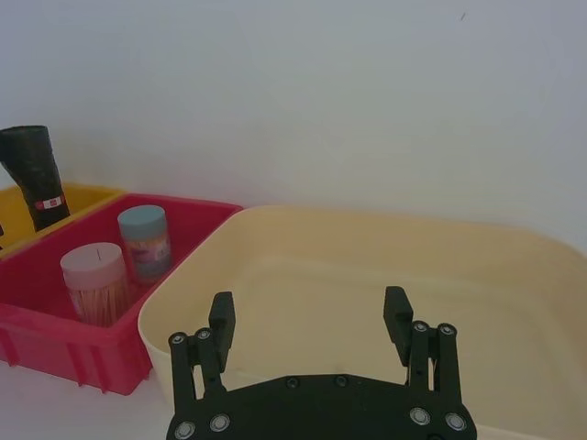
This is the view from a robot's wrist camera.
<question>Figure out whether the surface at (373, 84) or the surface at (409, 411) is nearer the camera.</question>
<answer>The surface at (409, 411).</answer>
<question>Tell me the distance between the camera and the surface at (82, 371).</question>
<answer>29.0 cm.</answer>
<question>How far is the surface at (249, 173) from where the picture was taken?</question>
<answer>45.2 cm.</answer>
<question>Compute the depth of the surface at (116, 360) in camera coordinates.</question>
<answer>26.9 cm.</answer>
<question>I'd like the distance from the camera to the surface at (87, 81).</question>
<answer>45.7 cm.</answer>
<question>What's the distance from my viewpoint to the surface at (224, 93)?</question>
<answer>41.7 cm.</answer>
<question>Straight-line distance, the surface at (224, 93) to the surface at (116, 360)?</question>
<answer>29.8 cm.</answer>
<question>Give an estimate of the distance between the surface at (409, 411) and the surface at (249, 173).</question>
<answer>38.2 cm.</answer>
